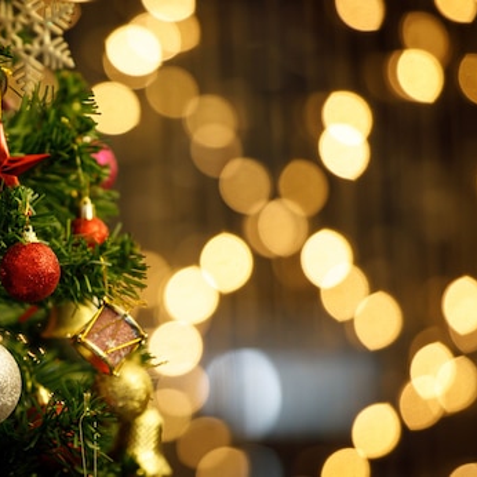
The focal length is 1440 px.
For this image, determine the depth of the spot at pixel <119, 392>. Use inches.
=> Looks like 41.0 in.
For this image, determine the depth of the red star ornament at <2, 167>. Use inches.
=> Looks like 38.4 in.
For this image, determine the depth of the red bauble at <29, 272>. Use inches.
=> Looks like 36.2 in.
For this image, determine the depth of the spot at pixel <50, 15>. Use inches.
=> Looks like 44.4 in.
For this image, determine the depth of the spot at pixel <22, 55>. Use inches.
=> Looks like 43.4 in.
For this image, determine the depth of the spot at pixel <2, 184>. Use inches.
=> Looks like 38.6 in.
